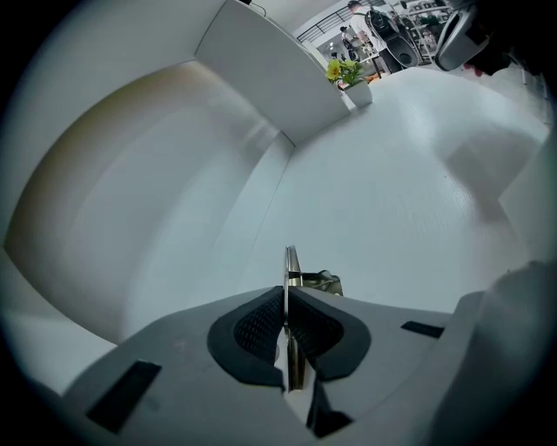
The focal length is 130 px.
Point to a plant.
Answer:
[346, 72]

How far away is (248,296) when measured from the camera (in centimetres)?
8.7

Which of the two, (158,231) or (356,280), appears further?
(158,231)

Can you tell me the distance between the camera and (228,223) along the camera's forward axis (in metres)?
0.253

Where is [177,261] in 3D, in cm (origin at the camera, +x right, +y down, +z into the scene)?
(-23.1, 8.8, 24.3)

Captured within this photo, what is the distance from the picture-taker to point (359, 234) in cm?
13.2

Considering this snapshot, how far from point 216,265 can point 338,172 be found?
273 millimetres

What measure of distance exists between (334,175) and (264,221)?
0.179m

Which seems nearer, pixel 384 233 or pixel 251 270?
pixel 384 233

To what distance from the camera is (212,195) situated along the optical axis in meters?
0.327

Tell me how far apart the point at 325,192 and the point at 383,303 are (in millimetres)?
172

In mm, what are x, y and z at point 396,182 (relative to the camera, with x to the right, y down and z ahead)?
(139, -48, 124)

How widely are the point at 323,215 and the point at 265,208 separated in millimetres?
165

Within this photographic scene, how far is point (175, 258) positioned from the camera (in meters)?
0.242

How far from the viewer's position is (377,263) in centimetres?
10.5

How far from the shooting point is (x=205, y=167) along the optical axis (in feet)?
1.057

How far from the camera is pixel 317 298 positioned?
0.081 m

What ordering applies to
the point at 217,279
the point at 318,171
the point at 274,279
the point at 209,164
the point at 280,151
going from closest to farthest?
the point at 274,279 < the point at 217,279 < the point at 318,171 < the point at 209,164 < the point at 280,151
